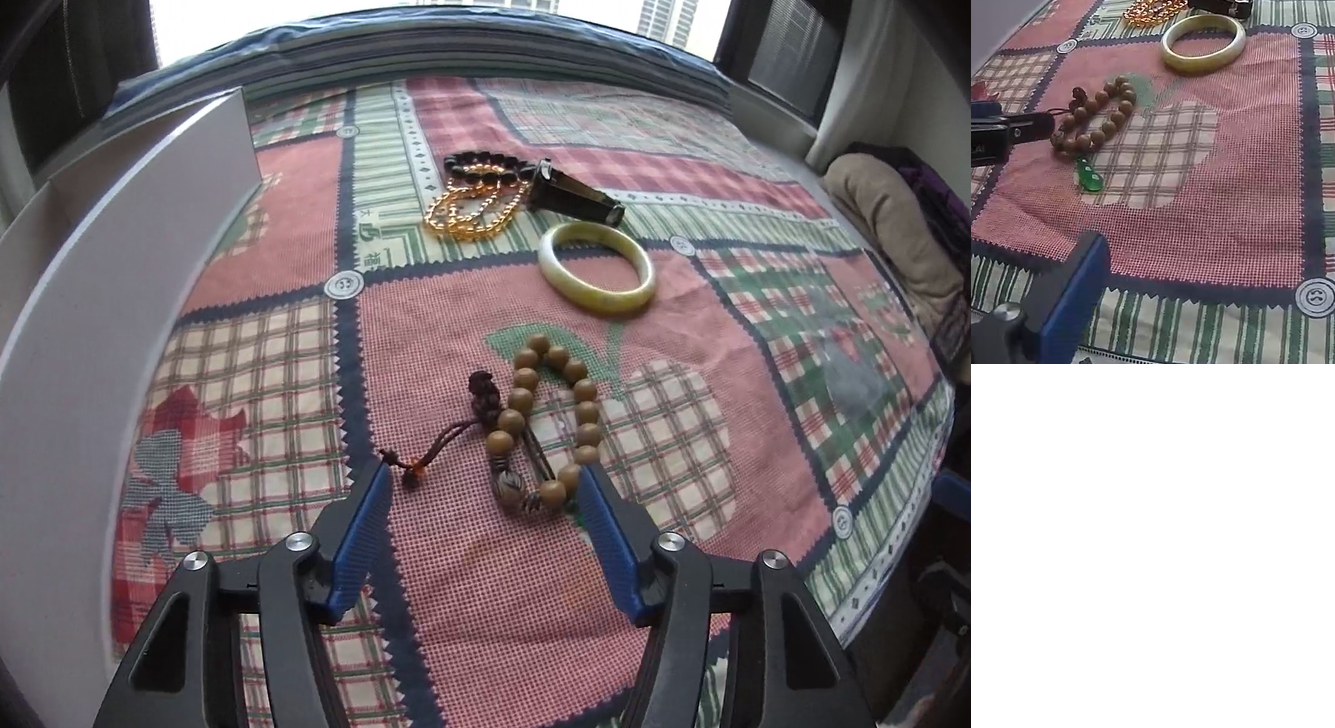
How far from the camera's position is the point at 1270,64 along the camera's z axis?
27.7cm

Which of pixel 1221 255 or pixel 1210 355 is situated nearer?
pixel 1210 355

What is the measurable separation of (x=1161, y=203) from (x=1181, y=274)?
0.162 ft

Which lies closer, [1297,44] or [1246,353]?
[1246,353]

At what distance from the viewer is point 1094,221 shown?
0.242 metres

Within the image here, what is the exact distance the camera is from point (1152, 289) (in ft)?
0.665

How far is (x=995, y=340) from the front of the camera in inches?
2.90

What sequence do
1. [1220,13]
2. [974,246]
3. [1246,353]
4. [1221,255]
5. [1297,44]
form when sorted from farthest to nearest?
[1220,13]
[1297,44]
[974,246]
[1221,255]
[1246,353]

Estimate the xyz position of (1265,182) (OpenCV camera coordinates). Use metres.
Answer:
(0.070, 0.001, 0.222)

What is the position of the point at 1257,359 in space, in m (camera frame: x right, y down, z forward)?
(0.047, 0.089, 0.163)

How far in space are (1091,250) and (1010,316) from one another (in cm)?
3.6

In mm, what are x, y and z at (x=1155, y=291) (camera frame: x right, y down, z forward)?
(0, 61, 201)

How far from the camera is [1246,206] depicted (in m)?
0.218

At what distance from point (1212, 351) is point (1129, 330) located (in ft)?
0.151

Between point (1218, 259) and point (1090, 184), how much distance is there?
10.7 cm

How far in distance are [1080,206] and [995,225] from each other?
2.83 inches

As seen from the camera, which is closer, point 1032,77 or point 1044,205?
point 1044,205

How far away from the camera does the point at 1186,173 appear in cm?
24.1

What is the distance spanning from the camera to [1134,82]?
0.313 metres

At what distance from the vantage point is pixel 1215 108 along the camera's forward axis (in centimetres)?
26.8

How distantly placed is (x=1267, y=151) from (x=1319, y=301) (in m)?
0.103

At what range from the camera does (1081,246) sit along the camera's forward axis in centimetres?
11.1

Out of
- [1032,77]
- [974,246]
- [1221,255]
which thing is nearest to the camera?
[1221,255]
